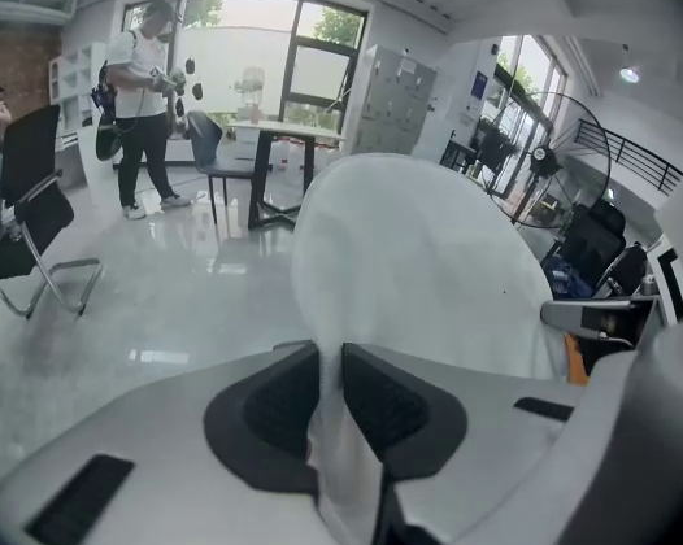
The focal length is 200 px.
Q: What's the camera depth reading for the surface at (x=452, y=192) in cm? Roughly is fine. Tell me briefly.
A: I'd say 16 cm.
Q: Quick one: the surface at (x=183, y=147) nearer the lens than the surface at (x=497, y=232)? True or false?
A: false
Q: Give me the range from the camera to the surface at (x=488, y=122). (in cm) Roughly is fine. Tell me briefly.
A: It's 306 cm away.
